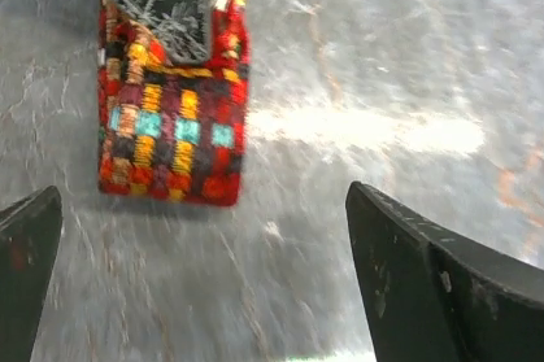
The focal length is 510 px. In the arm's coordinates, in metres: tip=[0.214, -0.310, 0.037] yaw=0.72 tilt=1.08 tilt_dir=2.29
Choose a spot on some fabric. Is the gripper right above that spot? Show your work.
Fabric: at (172, 120)
Going straight down, the gripper lands at: (204, 201)
Gap right in the image ≈ -0.009 m
Gap up in the image ≈ 0.024 m
Image right, in the arm's axes = (cos(yaw), sin(yaw)) = (cos(0.72), sin(0.72)) = (0.752, 0.659)
Image up, in the arm's axes = (-sin(yaw), cos(yaw)) = (-0.659, 0.752)
Move = gap right · image right + gap up · image up = -0.009 · (0.752, 0.659) + 0.024 · (-0.659, 0.752) = (-0.023, 0.012) m
Target = tip + move = (0.214, -0.310) + (-0.023, 0.012) = (0.191, -0.298) m
Distance to move = √((-0.023)² + 0.012²) = 0.026 m
Lined up (within 0.02 m)? 0.026 ≥ 0.02, so no
